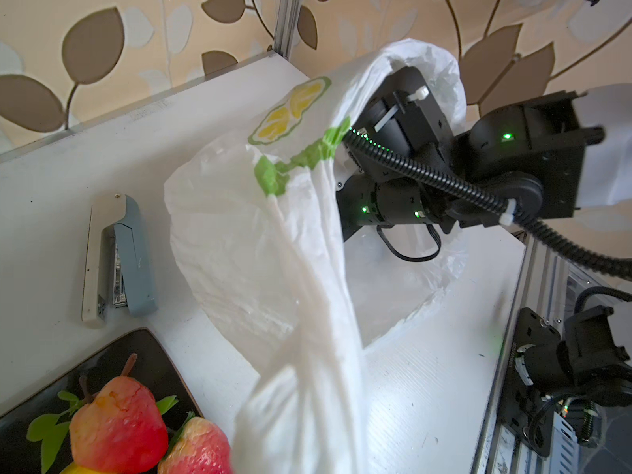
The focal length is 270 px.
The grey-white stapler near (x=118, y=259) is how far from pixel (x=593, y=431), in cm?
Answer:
The grey-white stapler near (x=118, y=259) lies at a distance from pixel (x=593, y=431) of about 68.5 cm.
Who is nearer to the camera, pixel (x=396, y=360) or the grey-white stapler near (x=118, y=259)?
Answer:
Of pixel (x=396, y=360) and the grey-white stapler near (x=118, y=259), the shallower in depth is the grey-white stapler near (x=118, y=259).
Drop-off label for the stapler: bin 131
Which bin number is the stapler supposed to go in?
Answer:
Bin 131
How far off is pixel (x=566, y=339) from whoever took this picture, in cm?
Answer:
Pixel (x=566, y=339) appears at a camera distance of 35.3 cm.
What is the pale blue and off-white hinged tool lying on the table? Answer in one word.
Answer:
Stapler
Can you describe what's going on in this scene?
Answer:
A black robotic arm with small green lights reaches into a white plastic bag over a white table. A stapler and a black plate holding red fruit are also on the table, and the wall behind has a leaf pattern. Another piece of black robotic equipment is visible at the right.
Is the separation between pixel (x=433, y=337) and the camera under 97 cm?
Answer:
yes
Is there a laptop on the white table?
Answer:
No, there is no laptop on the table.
